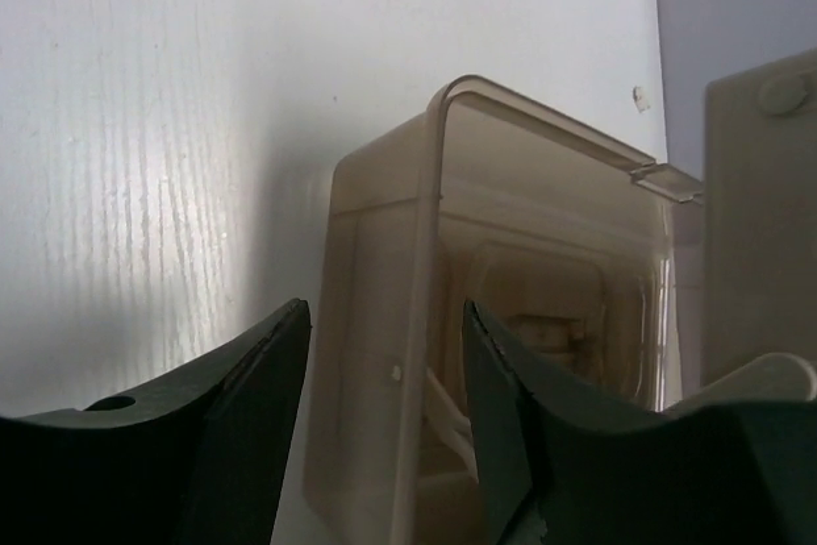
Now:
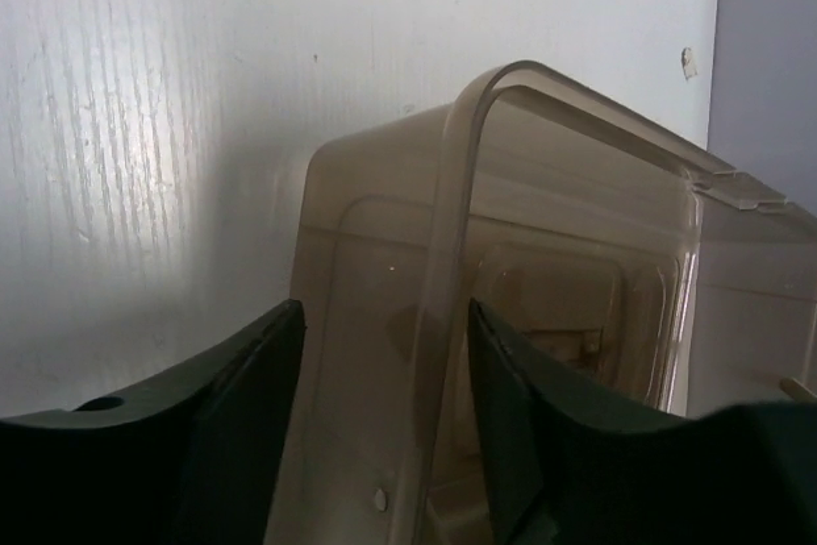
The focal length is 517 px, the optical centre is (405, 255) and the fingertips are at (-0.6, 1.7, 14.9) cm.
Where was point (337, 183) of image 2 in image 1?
[353, 190]
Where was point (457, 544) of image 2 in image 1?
[461, 511]
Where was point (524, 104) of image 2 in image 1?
[476, 106]
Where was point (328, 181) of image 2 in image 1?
[347, 188]
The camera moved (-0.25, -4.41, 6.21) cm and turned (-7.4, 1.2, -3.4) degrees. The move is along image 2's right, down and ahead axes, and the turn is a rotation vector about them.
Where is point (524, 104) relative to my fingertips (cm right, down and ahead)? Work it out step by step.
In image 1: (476, 106)
Lens distortion: small
Without the rotation = (476, 106) rotated by (7.4, -1.2, 3.4) degrees = (479, 36)
Disparity in y = 36 - 104 = -68 px
Pixels from centre = 36 - 255 = -219 px
Depth = (focal length * move down - pixels from centre * move ahead) / disparity = (517 * (-4.41) - (-219) * 6.21) / (-68) = (-2279.97 - (-1359.99)) / (-68) = -919.98 / (-68) = 13.5 cm
Right of the camera = (x - centre x) * depth / focal length = (524 - 405) * 13.5 / 517 = 3.1 cm
Down from the camera = (y - centre y) * depth / focal length = (104 - 255) * 13.5 / 517 = -3.9 cm
Offset = (right, down, depth) - fingertips = (3.1, -3.9, 13.5) - (-0.6, 1.7, 14.9) = (3.7, -5.6, -1.4) cm
Between the fingers? no
